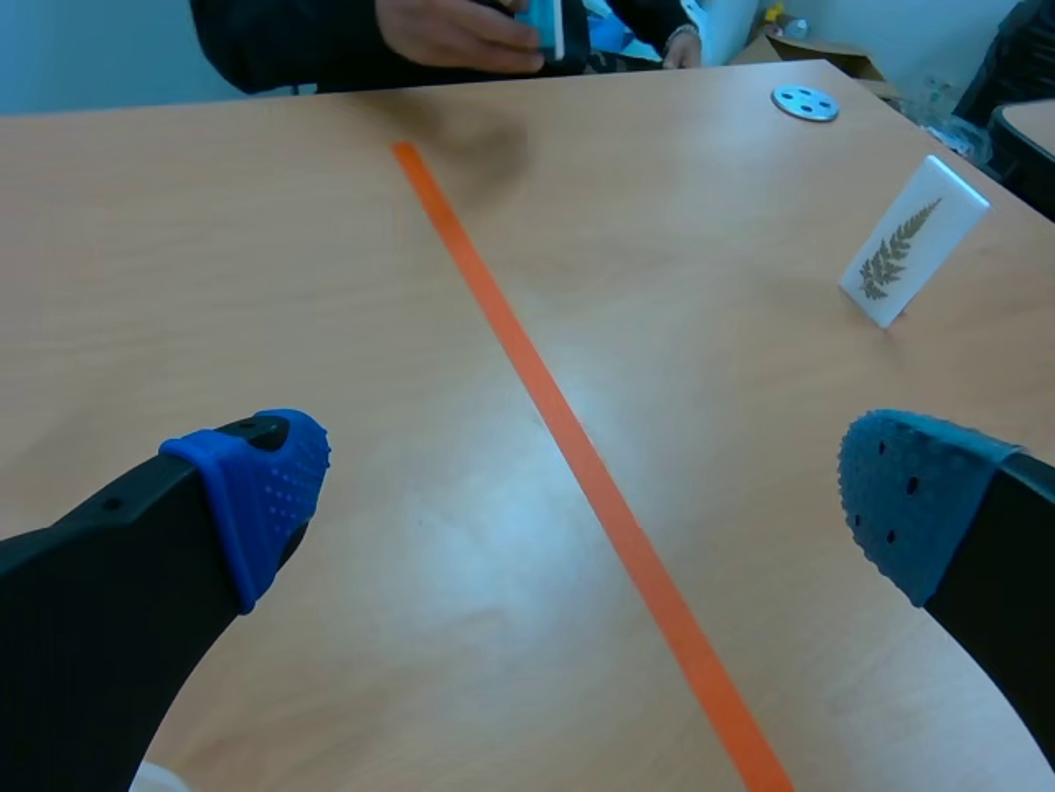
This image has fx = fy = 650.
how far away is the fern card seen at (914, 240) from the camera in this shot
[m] I'd estimate 0.458 m.
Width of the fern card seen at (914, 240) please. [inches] Best guess: 2.1 in.
